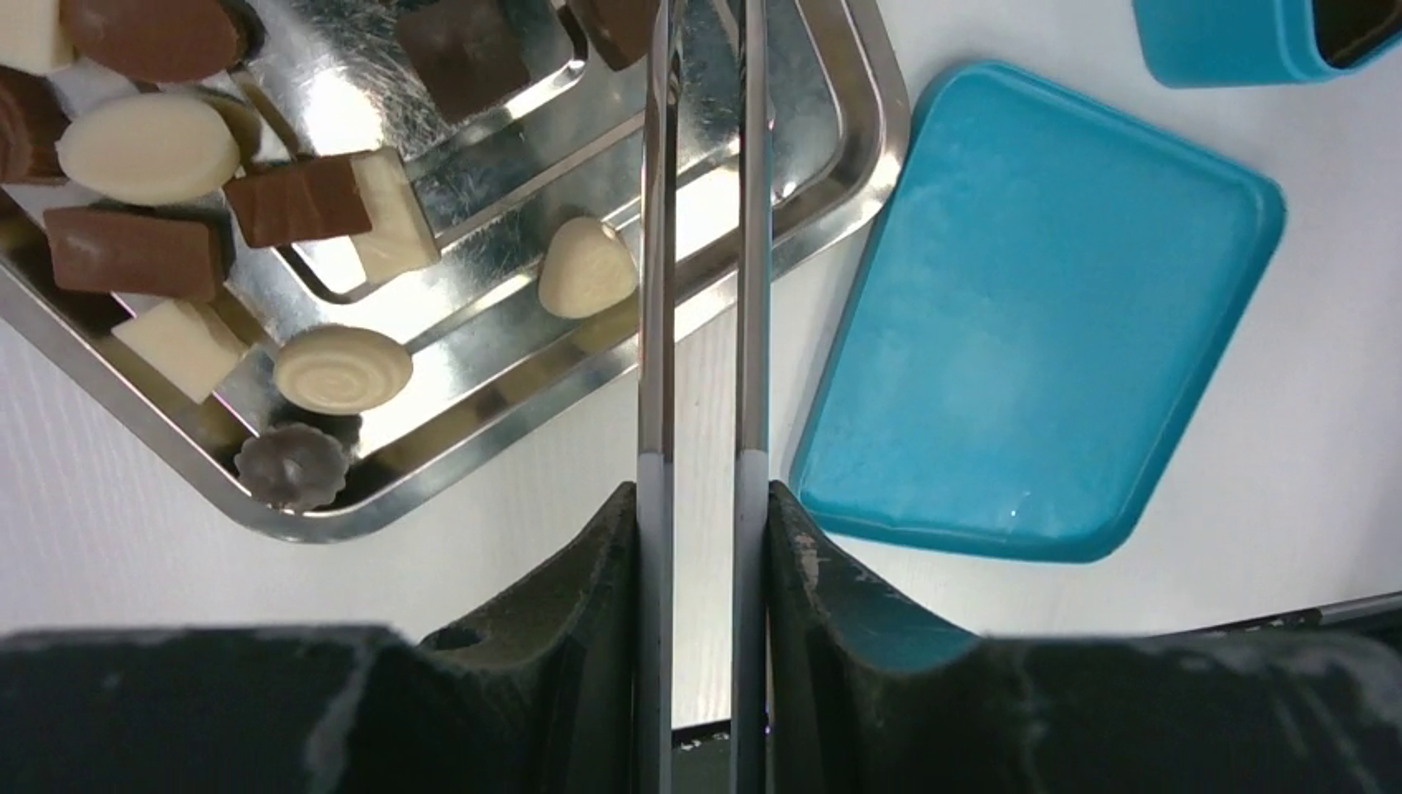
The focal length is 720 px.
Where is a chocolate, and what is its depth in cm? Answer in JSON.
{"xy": [124, 252], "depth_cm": 18.4}
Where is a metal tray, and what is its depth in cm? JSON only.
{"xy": [533, 166], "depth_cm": 22.1}
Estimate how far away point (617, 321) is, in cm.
24.2
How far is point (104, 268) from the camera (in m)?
0.185
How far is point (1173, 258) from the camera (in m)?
0.303
